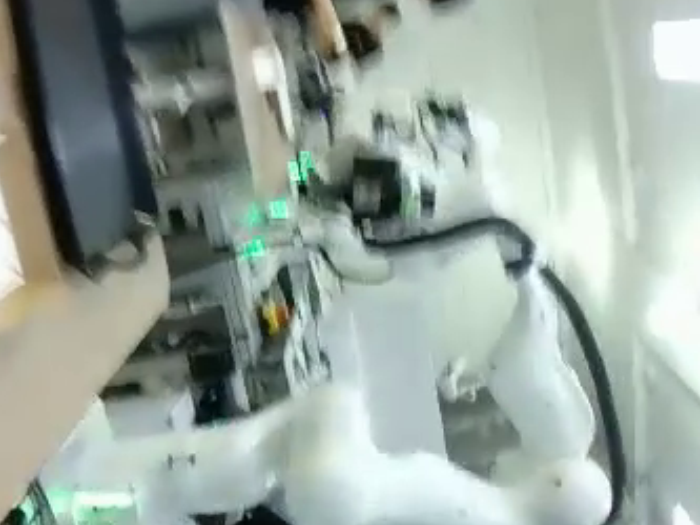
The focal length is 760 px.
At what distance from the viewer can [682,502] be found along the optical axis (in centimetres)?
343.5

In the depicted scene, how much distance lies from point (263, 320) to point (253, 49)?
40.01 inches

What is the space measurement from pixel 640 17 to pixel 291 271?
199.1 centimetres

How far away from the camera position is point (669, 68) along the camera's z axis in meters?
3.073

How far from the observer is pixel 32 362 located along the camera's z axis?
0.600 metres

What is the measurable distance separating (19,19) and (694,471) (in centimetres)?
350.6

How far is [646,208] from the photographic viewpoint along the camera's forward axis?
355.2cm

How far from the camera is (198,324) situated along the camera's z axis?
2.694m

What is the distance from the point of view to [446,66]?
4212mm

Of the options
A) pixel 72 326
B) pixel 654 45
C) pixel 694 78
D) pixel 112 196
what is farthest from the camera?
pixel 654 45

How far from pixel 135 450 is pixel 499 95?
12.297 feet

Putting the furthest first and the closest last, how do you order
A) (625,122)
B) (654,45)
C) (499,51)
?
(499,51) > (625,122) > (654,45)

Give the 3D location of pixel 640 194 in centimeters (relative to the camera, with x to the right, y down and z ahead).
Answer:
(143.7, -35.8, 359.6)

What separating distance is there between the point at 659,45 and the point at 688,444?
1.889 meters

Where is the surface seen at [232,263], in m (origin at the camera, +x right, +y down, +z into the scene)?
(-0.402, 0.001, 2.578)

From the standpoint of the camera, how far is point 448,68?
13.846ft

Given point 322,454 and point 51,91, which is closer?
point 51,91

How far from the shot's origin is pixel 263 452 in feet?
3.094

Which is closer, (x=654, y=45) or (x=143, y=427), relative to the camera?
(x=143, y=427)

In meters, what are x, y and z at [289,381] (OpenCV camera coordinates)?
(-0.232, 0.445, 2.837)

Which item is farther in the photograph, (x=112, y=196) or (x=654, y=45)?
(x=654, y=45)

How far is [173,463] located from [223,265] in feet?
5.448

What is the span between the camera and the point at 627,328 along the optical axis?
13.064ft
